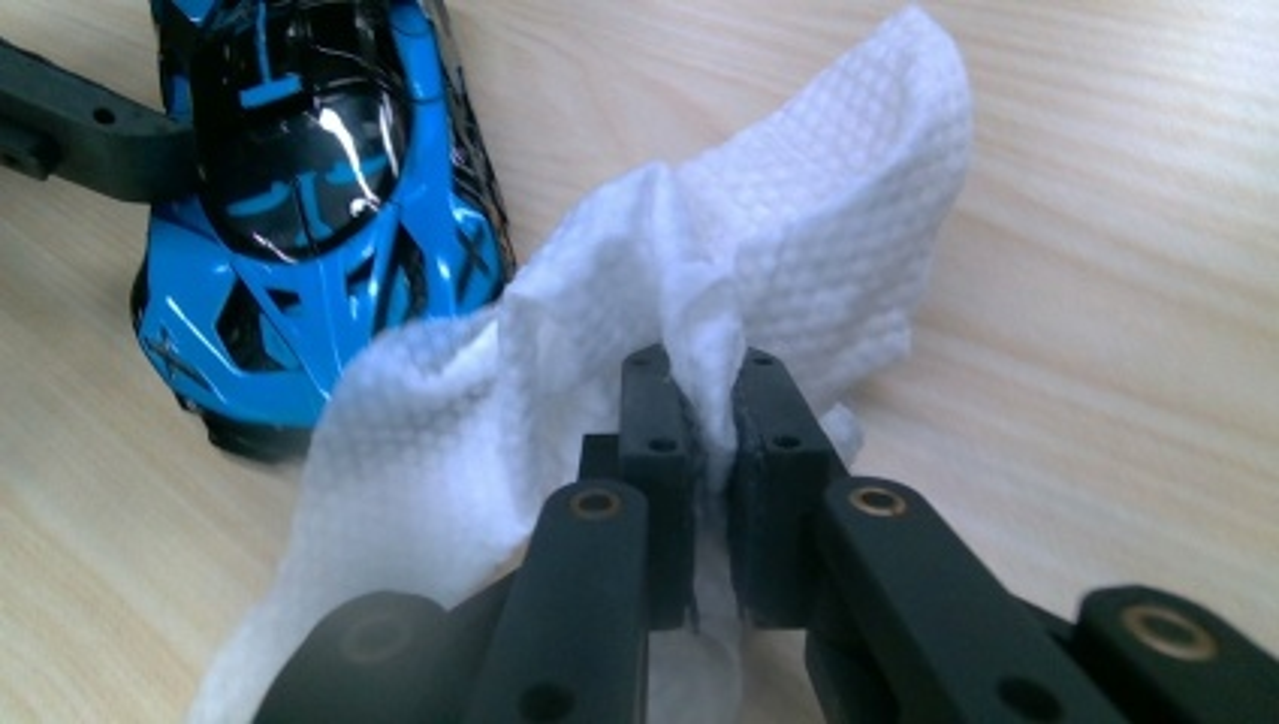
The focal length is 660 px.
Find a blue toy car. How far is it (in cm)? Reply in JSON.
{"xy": [330, 239], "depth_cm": 11.8}
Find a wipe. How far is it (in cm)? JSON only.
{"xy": [758, 248], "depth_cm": 8.9}
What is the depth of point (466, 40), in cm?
17.6
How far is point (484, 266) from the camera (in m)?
0.12
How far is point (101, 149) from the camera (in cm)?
10.7
